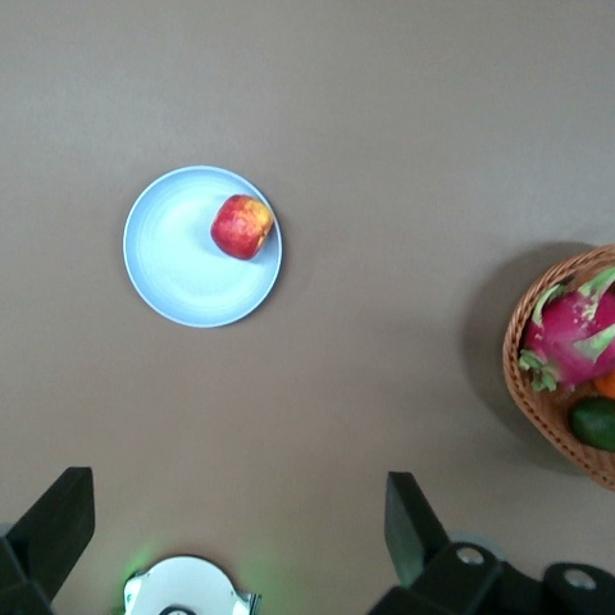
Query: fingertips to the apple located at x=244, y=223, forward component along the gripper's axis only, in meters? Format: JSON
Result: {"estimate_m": 0.407}
